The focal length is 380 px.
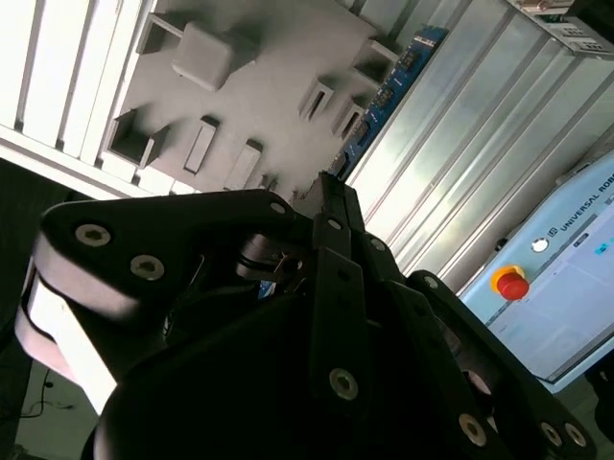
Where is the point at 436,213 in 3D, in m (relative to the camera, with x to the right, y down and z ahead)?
(0.142, -0.015, 0.415)

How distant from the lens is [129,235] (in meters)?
0.080

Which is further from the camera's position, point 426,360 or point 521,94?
point 521,94

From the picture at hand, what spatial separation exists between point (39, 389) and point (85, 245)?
200.5cm

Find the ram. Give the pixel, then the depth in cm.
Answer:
[384,97], 16.7 cm

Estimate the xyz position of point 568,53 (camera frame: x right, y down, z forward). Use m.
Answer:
(0.234, -0.155, 0.335)

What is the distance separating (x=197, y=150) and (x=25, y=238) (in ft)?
4.512

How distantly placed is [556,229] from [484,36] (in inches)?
7.88

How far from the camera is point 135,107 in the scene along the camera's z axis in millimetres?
357

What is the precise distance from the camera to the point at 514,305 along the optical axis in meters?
0.430

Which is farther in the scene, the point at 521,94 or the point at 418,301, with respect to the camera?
the point at 521,94

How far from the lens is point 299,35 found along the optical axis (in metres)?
0.327

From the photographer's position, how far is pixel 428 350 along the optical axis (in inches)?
3.28

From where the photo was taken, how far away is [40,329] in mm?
84

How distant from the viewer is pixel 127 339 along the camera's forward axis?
0.072m

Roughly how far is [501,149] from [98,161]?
41.1cm

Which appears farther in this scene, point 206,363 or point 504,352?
point 504,352

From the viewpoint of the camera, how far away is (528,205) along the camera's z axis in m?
0.408
